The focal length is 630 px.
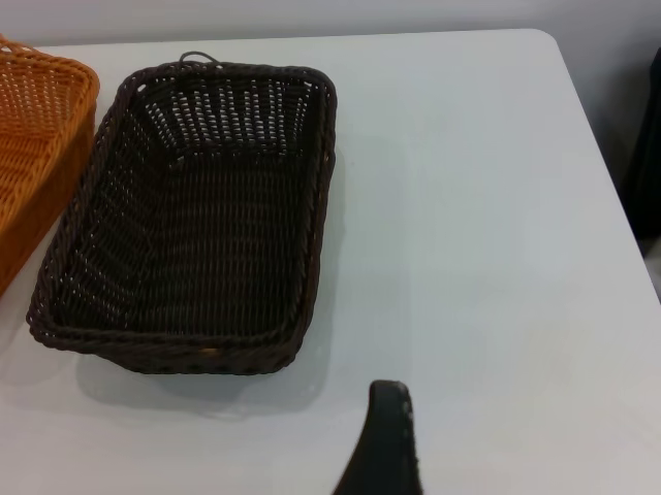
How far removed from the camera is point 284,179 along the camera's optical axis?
1.971ft

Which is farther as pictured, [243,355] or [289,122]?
[289,122]

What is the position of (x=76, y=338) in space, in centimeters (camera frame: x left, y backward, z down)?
(16.4, -41.9, 5.7)

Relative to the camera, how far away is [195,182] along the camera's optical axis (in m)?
0.601

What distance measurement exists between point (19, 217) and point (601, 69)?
0.721 meters

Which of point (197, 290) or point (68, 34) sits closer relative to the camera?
point (197, 290)

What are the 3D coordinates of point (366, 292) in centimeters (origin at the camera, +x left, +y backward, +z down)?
(-3.5, -53.5, 3.4)

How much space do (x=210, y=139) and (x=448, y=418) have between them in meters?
0.346

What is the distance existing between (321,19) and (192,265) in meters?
0.369

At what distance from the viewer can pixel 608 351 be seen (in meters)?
0.500

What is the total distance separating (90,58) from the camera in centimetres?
71.7

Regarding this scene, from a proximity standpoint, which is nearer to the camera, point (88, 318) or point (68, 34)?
point (88, 318)

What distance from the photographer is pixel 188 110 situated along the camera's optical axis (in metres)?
0.598

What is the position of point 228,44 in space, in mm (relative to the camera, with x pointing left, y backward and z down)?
(110, -723, -239)

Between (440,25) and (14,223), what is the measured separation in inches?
20.67

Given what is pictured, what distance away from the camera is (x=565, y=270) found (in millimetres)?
545

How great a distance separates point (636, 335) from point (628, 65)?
0.472 m

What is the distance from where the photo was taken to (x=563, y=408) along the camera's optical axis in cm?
47.4

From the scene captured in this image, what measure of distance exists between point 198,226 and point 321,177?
0.141 metres

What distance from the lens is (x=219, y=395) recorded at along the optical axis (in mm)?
486

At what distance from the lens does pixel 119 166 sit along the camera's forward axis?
1.764 ft
